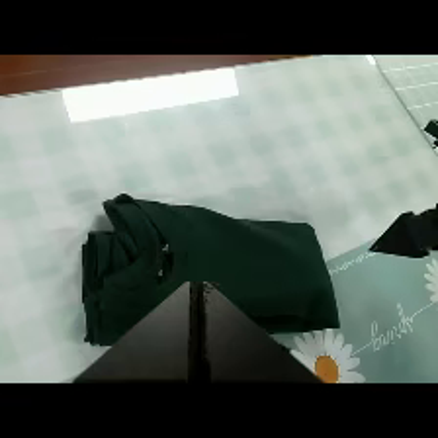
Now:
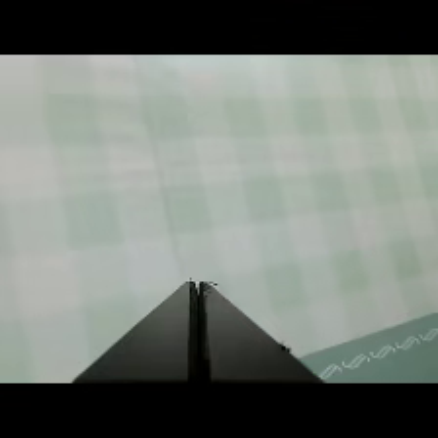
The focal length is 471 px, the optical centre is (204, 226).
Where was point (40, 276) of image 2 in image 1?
[16, 305]
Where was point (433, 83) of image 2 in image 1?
[274, 121]
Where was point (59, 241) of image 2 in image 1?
[25, 282]
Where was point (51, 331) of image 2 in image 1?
[30, 336]
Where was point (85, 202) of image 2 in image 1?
[36, 256]
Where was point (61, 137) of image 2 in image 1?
[14, 220]
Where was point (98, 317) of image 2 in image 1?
[58, 323]
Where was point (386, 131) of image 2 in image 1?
[242, 163]
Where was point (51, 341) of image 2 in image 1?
[31, 342]
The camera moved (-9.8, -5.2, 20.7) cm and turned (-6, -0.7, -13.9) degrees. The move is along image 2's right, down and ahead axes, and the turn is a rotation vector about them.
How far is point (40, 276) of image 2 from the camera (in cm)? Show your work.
In image 1: (16, 305)
Lens distortion: small
Corrected for the turn = (16, 305) rotated by (6, 0.7, 13.9) degrees = (16, 209)
Disparity in y = 209 − 276 = -67 px
Pixels from centre = 209 − 226 = -17 px
Depth = (focal length × move down − pixels from centre × move ahead) ÷ disparity = (471 × (-5.2) − (-17) × 20.7) ÷ (-67) = (-2449.2 − (-351.9)) ÷ (-67) = -2097.3 ÷ (-67) = 31.3 cm
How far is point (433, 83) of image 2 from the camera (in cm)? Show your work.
In image 1: (274, 121)
Lens distortion: small
Corrected for the turn = (274, 121) rotated by (6, 0.7, 13.9) degrees = (312, 89)
Disparity in x = 312 − 433 = -121 px
Pixels from centre = 312 − 204 = 108 px
Depth = (focal length × move right − pixels from centre × move ahead) ÷ disparity = (471 × (-9.8) − 108 × 20.7) ÷ (-121) = (-4615.8 − 2235.6) ÷ (-121) = -6851.4 ÷ (-121) = 56.6 cm
